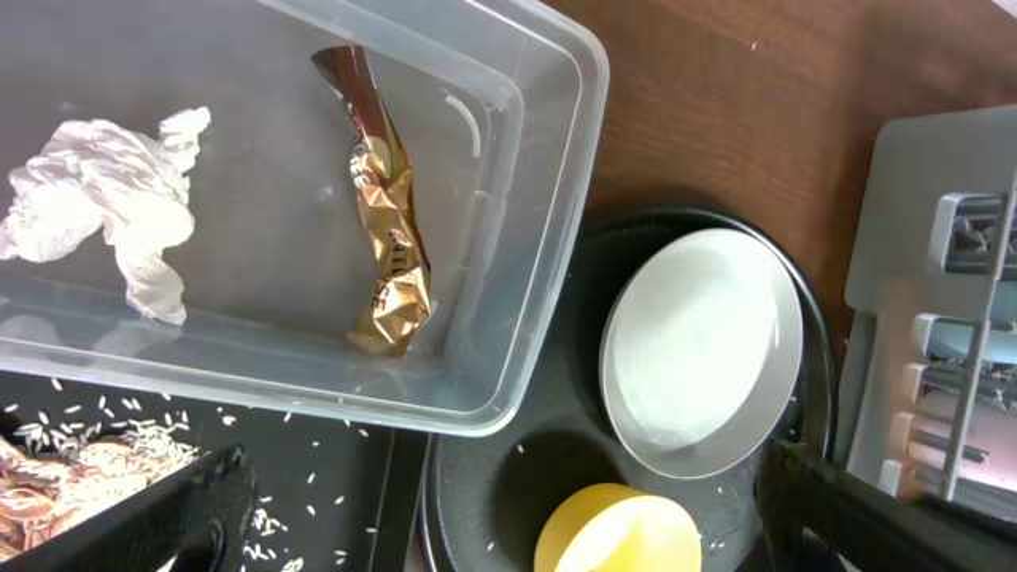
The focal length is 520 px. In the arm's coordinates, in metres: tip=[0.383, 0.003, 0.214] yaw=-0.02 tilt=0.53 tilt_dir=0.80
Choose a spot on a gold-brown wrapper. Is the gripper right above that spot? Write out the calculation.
Gold-brown wrapper: at (398, 312)
Where the gripper would land: (372, 322)
Gap right in the picture ≈ 0.013 m
Gap up in the picture ≈ 0.005 m
Picture right, in the arm's axes = (cos(yaw), sin(yaw)) = (cos(-0.02), sin(-0.02)) = (1.000, -0.020)
Picture up, in the arm's axes = (-sin(yaw), cos(yaw)) = (0.020, 1.000)
Move = gap right * picture right + gap up * picture up = 0.013 * (1.000, -0.020) + 0.005 * (0.020, 1.000) = (0.013, 0.005) m
Goal = tip + move = (0.383, 0.003) + (0.013, 0.005) = (0.396, 0.008) m
Distance to move = sqrt(0.013^2 + 0.005^2) = 0.014 m
Lined up (within 0.02 m)? 0.014 < 0.02, so yes
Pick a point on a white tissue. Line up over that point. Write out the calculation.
White tissue: at (104, 180)
Where the gripper would land: (372, 322)
Gap right in the picture ≈ -0.110 m
Gap up in the picture ≈ 0.067 m
Picture right, in the arm's axes = (cos(yaw), sin(yaw)) = (cos(-0.02), sin(-0.02)) = (1.000, -0.020)
Picture up, in the arm's axes = (-sin(yaw), cos(yaw)) = (0.020, 1.000)
Move = gap right * picture right + gap up * picture up = -0.110 * (1.000, -0.020) + 0.067 * (0.020, 1.000) = (-0.109, 0.069) m
Goal = tip + move = (0.383, 0.003) + (-0.109, 0.069) = (0.274, 0.072) m
Distance to move = sqrt((-0.109)^2 + 0.069^2) = 0.129 m
Lined up before moving (within 0.02 m)? 0.129 >= 0.02, so no
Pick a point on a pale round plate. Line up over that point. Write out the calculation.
Pale round plate: at (701, 348)
Where the gripper would land: (372, 322)
Gap right in the picture ≈ 0.251 m
Gap up in the picture ≈ -0.036 m
Picture right, in the arm's axes = (cos(yaw), sin(yaw)) = (cos(-0.02), sin(-0.02)) = (1.000, -0.020)
Picture up, in the arm's axes = (-sin(yaw), cos(yaw)) = (0.020, 1.000)
Move = gap right * picture right + gap up * picture up = 0.251 * (1.000, -0.020) + (-0.036) * (0.020, 1.000) = (0.250, -0.041) m
Goal = tip + move = (0.383, 0.003) + (0.250, -0.041) = (0.633, -0.038) m
Distance to move = sqrt(0.250^2 + (-0.041)^2) = 0.253 m
Lined up before moving (within 0.02 m)? 0.253 >= 0.02, so no
